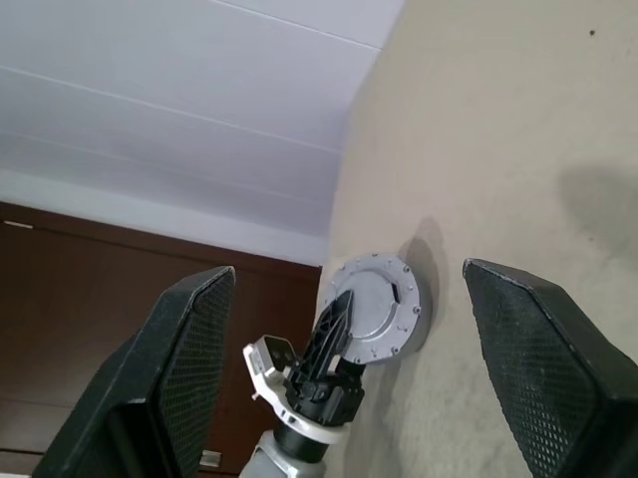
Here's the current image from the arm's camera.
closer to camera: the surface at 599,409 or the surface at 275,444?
the surface at 599,409
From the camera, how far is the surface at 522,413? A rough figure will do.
about 8 cm
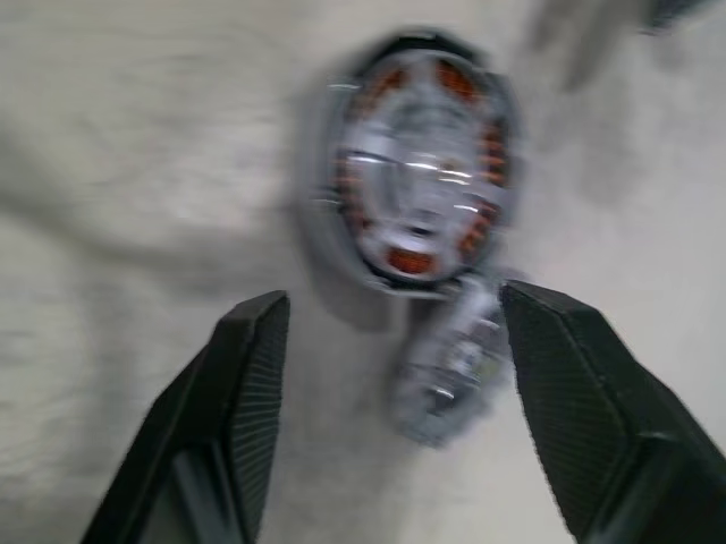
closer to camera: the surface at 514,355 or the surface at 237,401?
the surface at 237,401
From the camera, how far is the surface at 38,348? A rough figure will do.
about 10 cm
